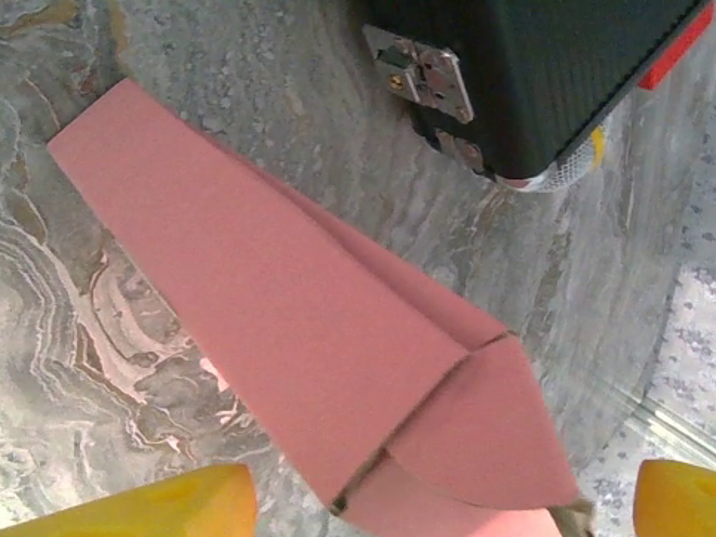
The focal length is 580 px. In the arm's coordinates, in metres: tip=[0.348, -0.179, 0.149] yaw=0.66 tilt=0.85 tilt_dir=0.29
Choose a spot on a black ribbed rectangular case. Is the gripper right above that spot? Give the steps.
Black ribbed rectangular case: pixel (555, 9)
Spot straight below the gripper: (440, 492)
Error right in the picture ≈ 0.113 m
Error up in the picture ≈ 0.036 m
Picture right, in the arm's axes = (cos(yaw), sin(yaw)) = (cos(0.66), sin(0.66)) = (0.790, 0.613)
Picture up, in the arm's axes = (-sin(yaw), cos(yaw)) = (-0.613, 0.790)
Move = error right * picture right + error up * picture up = 0.113 * (0.790, 0.613) + 0.036 * (-0.613, 0.790) = (0.067, 0.098) m
Goal = tip + move = (0.348, -0.179) + (0.067, 0.098) = (0.415, -0.081) m
Length of the move = sqrt(0.067^2 + 0.098^2) = 0.119 m
Lined up (within 0.02 m)? 0.119 >= 0.02, so no
